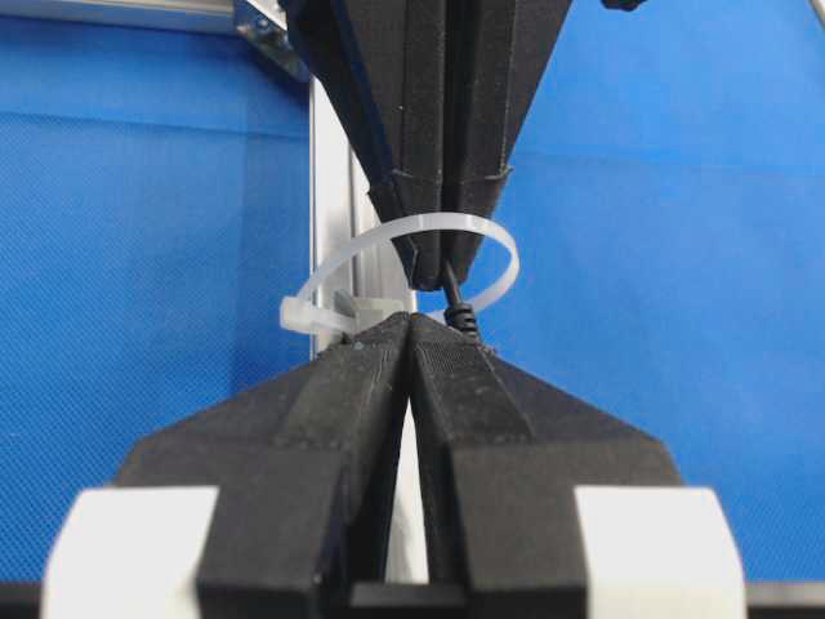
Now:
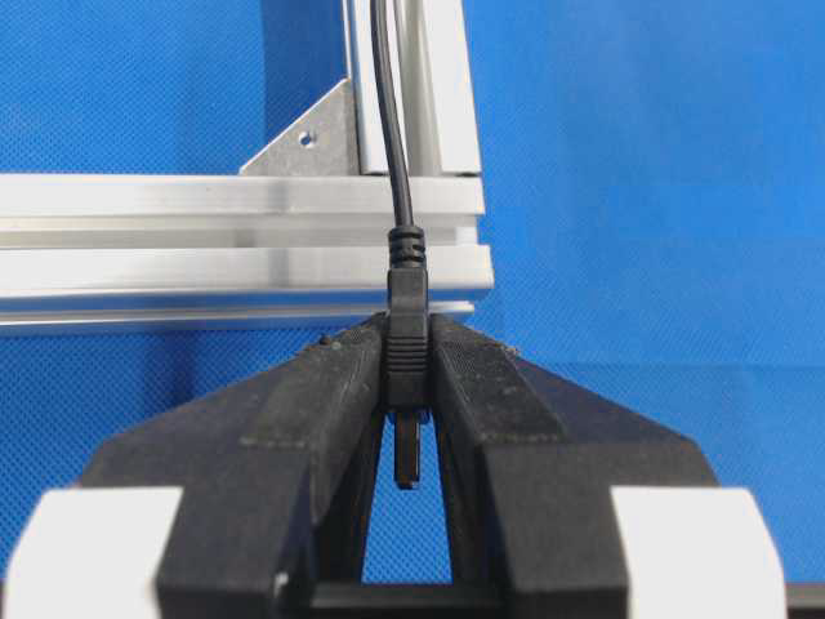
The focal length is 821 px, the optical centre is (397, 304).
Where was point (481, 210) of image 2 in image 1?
out of view
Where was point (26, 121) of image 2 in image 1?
out of view
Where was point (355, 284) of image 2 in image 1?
out of view
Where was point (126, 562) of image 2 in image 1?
on the gripper
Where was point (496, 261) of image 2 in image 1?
out of view
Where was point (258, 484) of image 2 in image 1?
on the gripper
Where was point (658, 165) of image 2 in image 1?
out of view
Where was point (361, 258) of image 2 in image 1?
out of view
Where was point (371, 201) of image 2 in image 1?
out of view
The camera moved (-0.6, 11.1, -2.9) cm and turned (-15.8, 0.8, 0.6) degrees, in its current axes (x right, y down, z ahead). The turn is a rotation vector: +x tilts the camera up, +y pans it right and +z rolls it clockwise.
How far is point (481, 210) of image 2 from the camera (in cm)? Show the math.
Match in image 1: out of view, so can't triangulate
Estimated depth: about 20.1 cm
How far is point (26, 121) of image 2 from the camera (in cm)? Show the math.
Match in image 1: out of view, so can't triangulate
Estimated depth: about 21.5 cm
